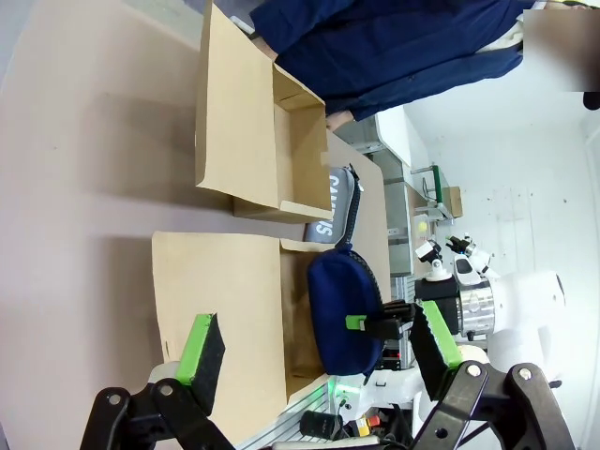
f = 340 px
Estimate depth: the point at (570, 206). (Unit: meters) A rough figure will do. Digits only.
2.59

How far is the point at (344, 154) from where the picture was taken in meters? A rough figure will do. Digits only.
0.93

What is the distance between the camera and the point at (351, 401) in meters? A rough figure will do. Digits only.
1.01

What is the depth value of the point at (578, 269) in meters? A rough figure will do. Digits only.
2.47

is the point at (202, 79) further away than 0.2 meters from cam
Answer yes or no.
yes

